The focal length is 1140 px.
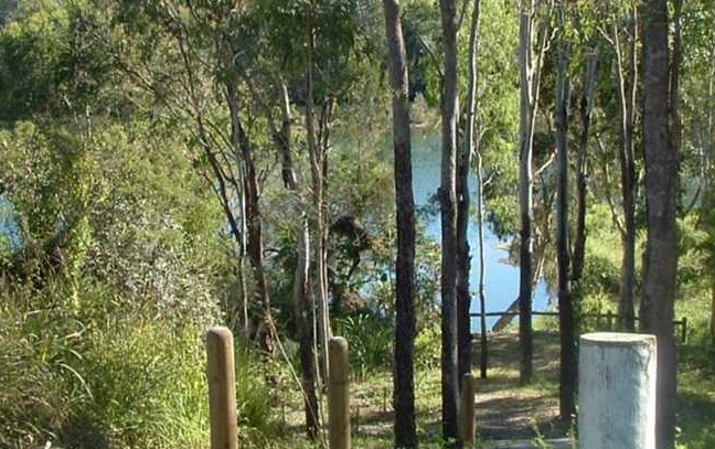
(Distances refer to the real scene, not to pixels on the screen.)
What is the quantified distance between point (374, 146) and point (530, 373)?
6329mm

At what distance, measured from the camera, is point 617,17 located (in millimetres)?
13630

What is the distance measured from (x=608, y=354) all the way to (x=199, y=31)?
1437 centimetres

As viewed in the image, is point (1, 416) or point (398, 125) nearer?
point (1, 416)

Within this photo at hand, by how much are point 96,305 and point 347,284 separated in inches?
602

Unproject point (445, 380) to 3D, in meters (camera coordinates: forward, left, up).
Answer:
(13.91, -1.07, -1.89)

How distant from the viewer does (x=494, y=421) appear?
18.7 m

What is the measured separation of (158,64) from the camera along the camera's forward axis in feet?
62.7

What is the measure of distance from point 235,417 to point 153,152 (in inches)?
535

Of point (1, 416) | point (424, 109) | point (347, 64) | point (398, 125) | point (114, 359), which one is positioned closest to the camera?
point (1, 416)

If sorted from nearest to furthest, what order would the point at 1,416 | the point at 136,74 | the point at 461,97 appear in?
the point at 1,416 → the point at 136,74 → the point at 461,97

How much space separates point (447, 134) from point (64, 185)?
6.40 meters

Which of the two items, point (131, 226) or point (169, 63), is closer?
point (131, 226)

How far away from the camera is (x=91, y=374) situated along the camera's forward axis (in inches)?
402

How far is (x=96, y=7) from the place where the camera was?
19.1 metres

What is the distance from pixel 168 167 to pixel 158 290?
532cm

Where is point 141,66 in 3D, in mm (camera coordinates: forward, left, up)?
(19152, 3614, 2643)

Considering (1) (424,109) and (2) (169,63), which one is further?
(1) (424,109)

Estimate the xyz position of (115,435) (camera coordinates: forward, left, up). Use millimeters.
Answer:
(10099, 2154, -1874)

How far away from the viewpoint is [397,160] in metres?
12.6

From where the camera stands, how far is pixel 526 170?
2337 cm

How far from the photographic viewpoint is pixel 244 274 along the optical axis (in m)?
18.2

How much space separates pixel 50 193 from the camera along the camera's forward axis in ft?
55.8
